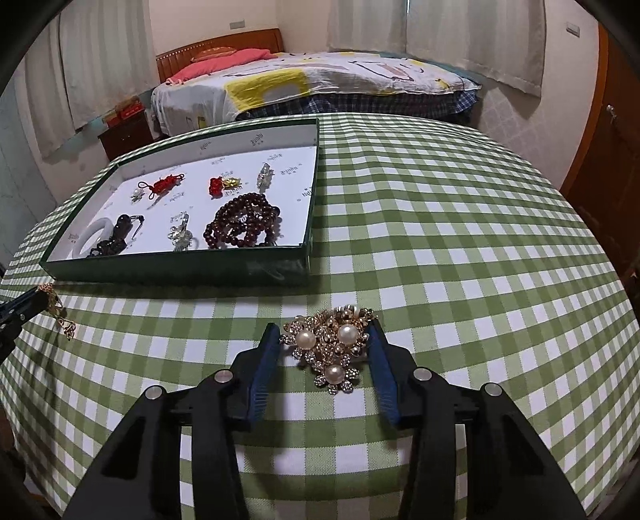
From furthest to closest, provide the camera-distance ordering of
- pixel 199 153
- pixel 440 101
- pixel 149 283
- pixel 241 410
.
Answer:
pixel 440 101 > pixel 199 153 > pixel 149 283 > pixel 241 410

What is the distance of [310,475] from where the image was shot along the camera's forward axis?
82 millimetres

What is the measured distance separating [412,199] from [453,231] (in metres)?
0.047

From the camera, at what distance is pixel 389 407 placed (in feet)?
0.235

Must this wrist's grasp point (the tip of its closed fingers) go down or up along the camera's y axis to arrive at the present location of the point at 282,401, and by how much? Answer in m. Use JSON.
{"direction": "down", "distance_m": 0.028}

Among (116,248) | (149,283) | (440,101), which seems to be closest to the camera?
(149,283)

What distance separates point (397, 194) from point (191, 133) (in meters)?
0.495

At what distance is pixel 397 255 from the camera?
0.160 m

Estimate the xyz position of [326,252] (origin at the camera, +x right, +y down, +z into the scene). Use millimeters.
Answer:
(2, -10, 164)

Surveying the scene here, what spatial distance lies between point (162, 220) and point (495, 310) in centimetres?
28.7

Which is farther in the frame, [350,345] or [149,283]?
[149,283]

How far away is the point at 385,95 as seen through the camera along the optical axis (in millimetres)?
666

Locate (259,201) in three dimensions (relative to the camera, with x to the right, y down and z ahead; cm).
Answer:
(-5.0, -5.2, 18.2)

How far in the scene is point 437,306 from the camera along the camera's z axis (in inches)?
5.26

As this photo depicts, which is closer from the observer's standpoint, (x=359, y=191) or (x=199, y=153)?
(x=359, y=191)

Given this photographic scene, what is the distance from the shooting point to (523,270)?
0.146 meters

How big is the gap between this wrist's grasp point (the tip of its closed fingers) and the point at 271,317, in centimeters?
3.2

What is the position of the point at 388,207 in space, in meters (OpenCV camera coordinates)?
(0.053, -0.049, 0.192)

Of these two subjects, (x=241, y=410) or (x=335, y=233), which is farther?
(x=335, y=233)

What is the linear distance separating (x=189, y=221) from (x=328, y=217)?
12.3 centimetres

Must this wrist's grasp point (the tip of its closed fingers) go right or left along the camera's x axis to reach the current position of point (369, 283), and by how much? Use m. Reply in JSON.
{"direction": "right", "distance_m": 0.027}

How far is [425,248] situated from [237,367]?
141 millimetres

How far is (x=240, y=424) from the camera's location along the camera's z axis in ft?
0.202

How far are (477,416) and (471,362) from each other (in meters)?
0.059

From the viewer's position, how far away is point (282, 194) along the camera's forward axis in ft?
0.679

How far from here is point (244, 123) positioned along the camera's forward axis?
419mm

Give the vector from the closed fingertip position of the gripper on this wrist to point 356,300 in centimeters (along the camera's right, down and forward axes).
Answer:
(1.8, -1.8, 1.1)
